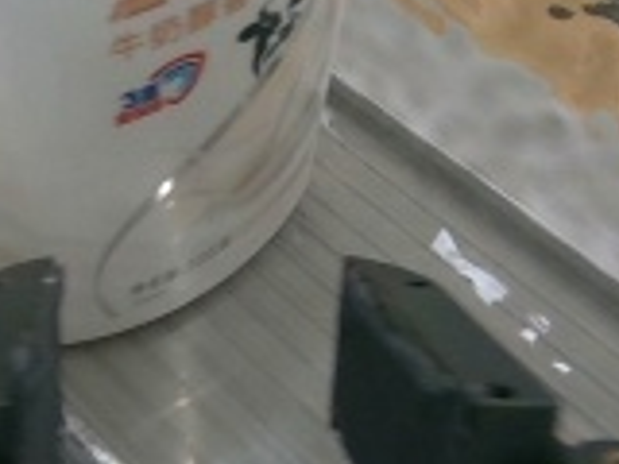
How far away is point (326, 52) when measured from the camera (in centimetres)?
19.0

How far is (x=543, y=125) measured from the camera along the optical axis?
23.8cm

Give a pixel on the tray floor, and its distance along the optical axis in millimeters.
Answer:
[547, 295], 246 millimeters

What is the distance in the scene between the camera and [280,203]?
0.22 metres

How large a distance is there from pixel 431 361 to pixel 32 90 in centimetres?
8.8

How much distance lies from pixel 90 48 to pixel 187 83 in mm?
21

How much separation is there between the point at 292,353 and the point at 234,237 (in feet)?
0.12

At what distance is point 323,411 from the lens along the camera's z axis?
0.22 m

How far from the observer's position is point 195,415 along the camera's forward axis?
21.1cm

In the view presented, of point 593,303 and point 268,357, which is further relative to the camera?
point 593,303

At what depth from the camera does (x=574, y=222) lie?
252 millimetres

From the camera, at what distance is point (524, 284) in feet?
0.81

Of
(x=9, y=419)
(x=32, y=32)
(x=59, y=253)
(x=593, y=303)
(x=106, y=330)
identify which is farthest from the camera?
(x=593, y=303)

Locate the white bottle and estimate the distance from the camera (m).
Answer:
(121,29), 0.134 m

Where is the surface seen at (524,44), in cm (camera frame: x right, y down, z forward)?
(5.1, -4.6, 22.7)

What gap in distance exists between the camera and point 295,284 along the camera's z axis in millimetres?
237

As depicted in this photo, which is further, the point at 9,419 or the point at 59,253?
the point at 59,253

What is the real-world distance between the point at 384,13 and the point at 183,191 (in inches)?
4.12

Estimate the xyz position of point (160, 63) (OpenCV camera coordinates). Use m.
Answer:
(-0.026, -0.029, 0.143)
